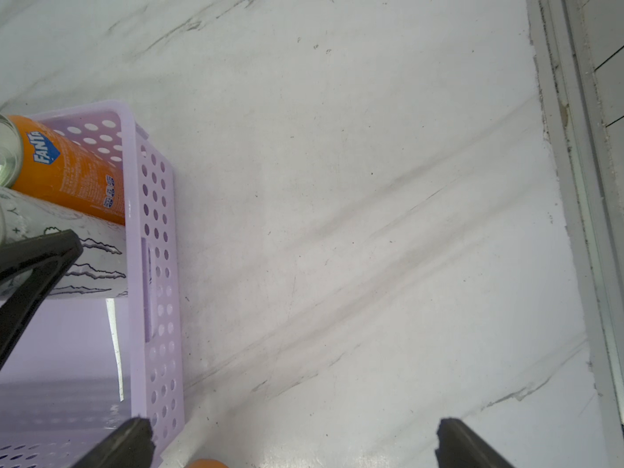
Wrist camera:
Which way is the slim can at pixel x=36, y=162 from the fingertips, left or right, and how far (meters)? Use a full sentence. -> The left/right displacement of the slim can at pixel x=36, y=162 relative to the tool tip is 0.165 meters to the left.
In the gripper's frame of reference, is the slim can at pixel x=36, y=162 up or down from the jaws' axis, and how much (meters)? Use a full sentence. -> For the arm to point straight at the slim can at pixel x=36, y=162, its up/down shift in the gripper's own frame is 0.058 meters up.
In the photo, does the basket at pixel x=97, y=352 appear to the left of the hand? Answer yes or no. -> Yes.
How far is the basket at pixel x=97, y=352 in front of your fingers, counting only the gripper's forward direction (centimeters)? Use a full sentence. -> The gripper's remaining advance to be level with the basket at pixel x=97, y=352 is 15.6 centimeters.
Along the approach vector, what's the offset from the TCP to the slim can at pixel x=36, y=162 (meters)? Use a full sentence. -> In the pointing direction, the distance still to close between the jaws and the slim can at pixel x=36, y=162 is 0.131 meters.
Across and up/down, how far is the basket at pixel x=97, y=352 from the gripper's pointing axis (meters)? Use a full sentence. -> The in-plane displacement from the gripper axis to the basket at pixel x=97, y=352 amounts to 0.191 meters to the left and 0.109 meters down.
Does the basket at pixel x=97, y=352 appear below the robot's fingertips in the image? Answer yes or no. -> No.
